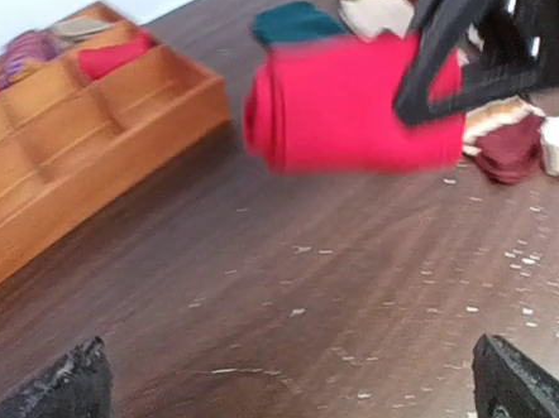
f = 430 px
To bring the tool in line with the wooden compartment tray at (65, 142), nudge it left.
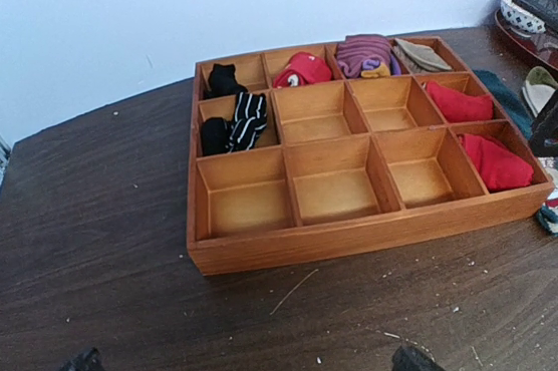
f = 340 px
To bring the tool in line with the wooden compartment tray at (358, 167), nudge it right.
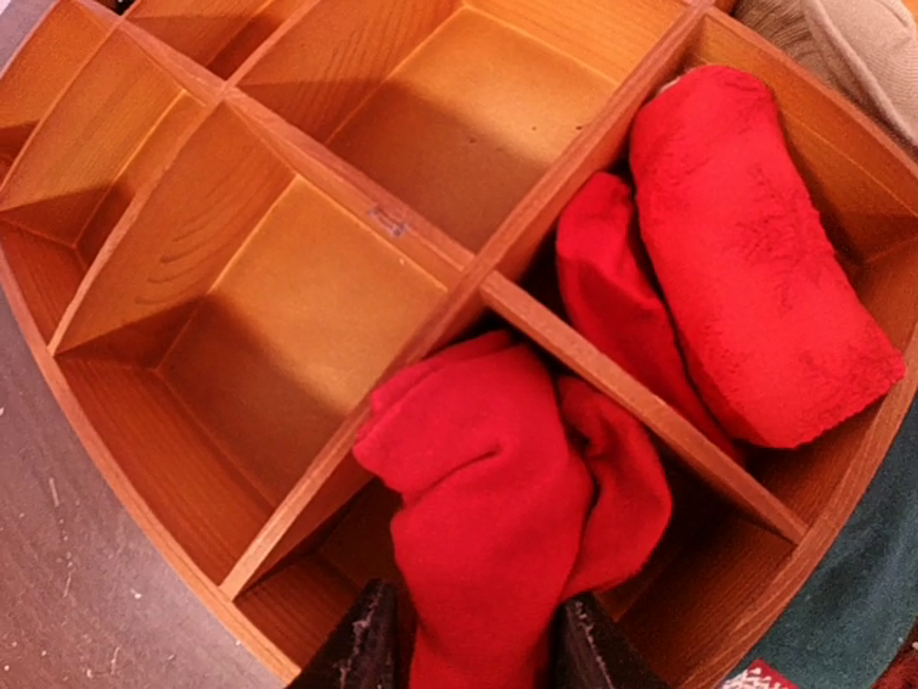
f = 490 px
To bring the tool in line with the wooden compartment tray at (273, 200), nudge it left.
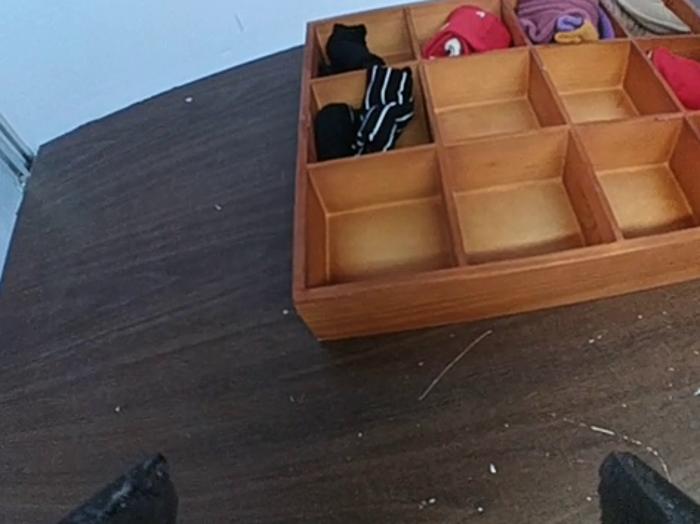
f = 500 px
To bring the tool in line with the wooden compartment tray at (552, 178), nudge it right.
